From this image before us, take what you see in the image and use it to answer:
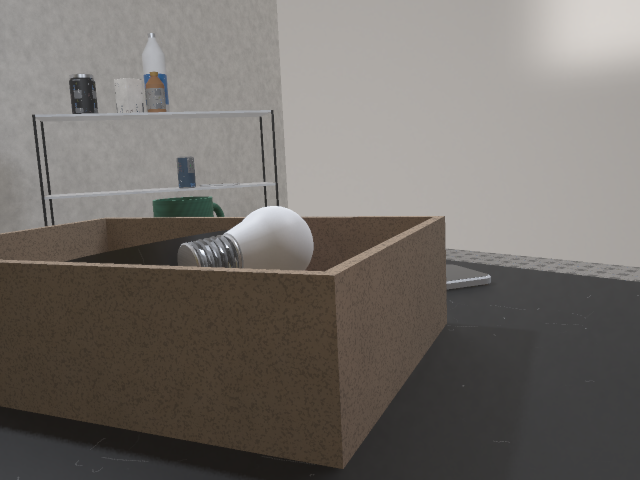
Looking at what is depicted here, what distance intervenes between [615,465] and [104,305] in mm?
216

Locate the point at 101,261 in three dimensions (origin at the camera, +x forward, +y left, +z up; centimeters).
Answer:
(32.4, 12.3, -1.2)

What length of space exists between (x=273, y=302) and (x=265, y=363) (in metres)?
0.025

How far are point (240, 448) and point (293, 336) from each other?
0.057m

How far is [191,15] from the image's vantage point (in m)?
4.305

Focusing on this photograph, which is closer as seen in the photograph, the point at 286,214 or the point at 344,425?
the point at 344,425

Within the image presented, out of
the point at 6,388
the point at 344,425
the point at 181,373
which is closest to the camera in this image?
the point at 344,425

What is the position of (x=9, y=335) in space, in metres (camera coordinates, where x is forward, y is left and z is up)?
(0.283, 0.153, -0.047)

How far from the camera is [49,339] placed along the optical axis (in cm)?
27.2

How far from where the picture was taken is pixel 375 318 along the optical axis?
0.252 meters

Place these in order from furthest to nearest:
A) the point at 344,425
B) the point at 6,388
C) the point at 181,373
the point at 6,388
the point at 181,373
the point at 344,425

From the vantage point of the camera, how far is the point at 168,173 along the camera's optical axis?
4110 mm

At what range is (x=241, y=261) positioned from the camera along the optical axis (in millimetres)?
307

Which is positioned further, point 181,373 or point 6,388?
point 6,388

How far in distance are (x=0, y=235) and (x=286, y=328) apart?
289 millimetres

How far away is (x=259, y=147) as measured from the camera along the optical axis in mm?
5185

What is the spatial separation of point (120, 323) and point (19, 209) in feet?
10.514

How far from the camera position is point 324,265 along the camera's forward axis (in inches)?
16.67

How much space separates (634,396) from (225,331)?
0.192 meters

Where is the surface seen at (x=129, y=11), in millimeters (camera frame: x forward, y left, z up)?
(3747, 1242, 1490)

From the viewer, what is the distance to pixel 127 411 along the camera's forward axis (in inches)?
10.18

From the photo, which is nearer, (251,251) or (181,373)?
(181,373)

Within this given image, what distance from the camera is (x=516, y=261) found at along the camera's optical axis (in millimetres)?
4999
